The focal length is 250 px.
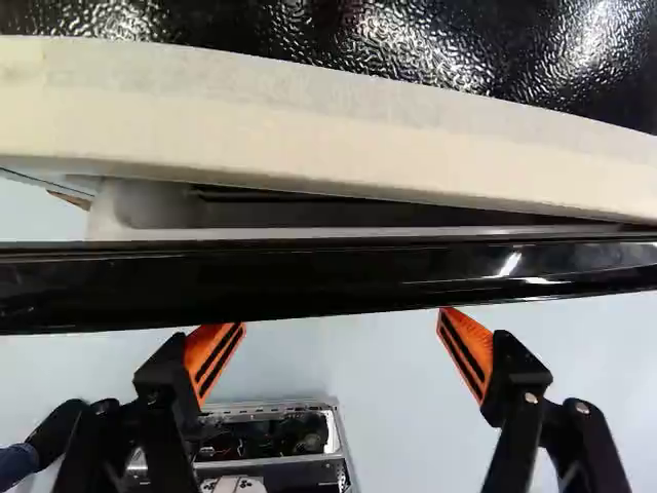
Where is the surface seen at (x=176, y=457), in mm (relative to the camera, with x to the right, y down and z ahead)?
(-57, 70, 84)

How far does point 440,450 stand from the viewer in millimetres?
978

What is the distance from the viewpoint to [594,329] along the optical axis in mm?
1091

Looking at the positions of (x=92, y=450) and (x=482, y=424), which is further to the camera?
(x=482, y=424)

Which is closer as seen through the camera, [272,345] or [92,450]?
[92,450]

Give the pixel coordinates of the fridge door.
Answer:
(339, 279)

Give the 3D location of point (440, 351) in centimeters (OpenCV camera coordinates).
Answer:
(41.0, 37.8, 97.6)

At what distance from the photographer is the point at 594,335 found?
1.091m

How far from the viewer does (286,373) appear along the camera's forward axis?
890mm

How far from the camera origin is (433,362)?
972 mm

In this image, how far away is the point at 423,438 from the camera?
3.171 ft

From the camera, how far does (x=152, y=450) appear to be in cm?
8.5

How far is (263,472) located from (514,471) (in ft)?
2.284

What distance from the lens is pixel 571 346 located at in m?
1.072

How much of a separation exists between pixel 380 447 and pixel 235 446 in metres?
0.544

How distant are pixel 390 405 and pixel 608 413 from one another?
1.116m

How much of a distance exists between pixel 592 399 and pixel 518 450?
1.619 metres

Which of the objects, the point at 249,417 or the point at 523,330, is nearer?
the point at 249,417
